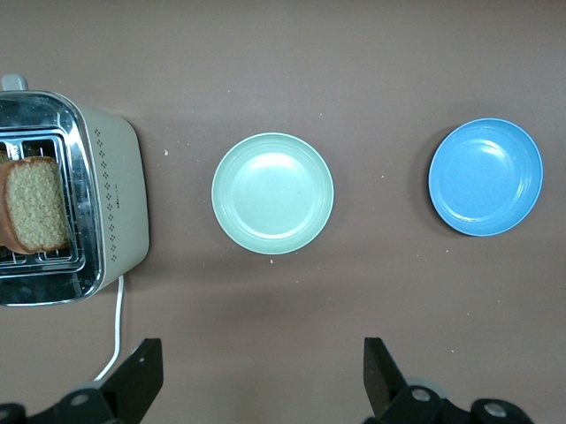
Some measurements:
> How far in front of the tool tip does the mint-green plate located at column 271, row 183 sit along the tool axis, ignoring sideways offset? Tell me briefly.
Roughly 419 millimeters.
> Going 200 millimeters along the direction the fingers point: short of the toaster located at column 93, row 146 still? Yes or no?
yes
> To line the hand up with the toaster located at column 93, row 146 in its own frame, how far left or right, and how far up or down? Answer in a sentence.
The in-plane displacement from the gripper axis to the toaster located at column 93, row 146 amounts to 218 millimeters to the left and 123 millimeters up.
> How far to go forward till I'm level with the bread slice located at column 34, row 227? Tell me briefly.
Looks like 209 millimeters.
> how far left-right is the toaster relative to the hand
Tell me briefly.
Maybe 218 millimeters to the left.
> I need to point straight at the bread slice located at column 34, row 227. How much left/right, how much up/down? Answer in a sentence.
Shift 265 millimeters to the left and 31 millimeters up.
